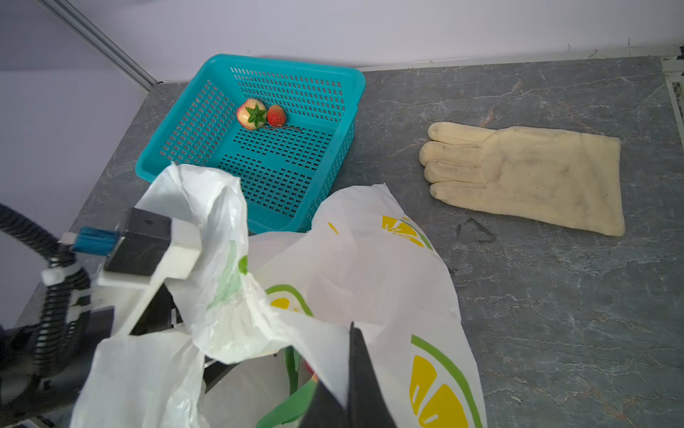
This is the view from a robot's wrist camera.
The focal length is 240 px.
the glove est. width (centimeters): 13.0
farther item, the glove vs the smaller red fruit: smaller red fruit
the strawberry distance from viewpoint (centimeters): 47.6
